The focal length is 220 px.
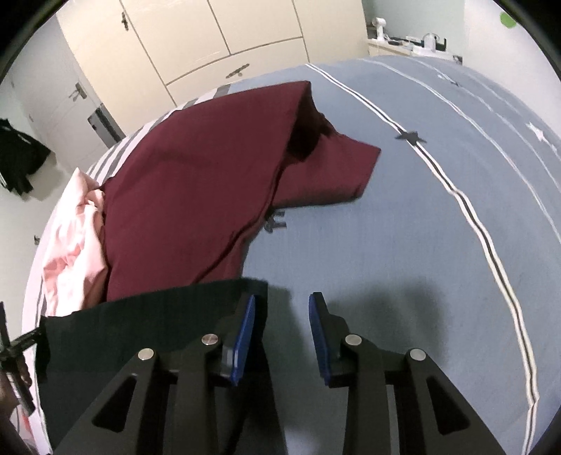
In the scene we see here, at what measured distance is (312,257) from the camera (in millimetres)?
170

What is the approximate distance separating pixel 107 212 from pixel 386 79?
0.553m

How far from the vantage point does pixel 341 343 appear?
0.075m

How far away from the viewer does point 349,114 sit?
10.34 inches

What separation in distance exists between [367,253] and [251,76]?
121.1 centimetres

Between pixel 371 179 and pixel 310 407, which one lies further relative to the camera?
pixel 371 179

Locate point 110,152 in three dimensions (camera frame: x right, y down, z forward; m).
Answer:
(-0.565, -0.304, 0.512)

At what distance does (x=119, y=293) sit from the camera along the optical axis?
0.167 m

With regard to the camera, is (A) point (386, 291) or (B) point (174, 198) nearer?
(A) point (386, 291)

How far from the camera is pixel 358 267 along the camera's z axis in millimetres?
156

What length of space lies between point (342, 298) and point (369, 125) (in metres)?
0.230

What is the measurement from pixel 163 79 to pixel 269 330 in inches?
50.45

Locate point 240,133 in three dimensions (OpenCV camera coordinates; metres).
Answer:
(-0.039, -0.111, 0.196)

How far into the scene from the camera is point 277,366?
0.442ft

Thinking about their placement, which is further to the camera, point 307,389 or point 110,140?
point 110,140

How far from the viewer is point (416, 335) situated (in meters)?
0.120

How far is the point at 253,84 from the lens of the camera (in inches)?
16.98

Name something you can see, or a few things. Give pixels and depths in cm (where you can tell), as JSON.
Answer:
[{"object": "maroon garment", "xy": [196, 182], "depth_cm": 19.1}, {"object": "pink garment", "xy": [74, 245]}]
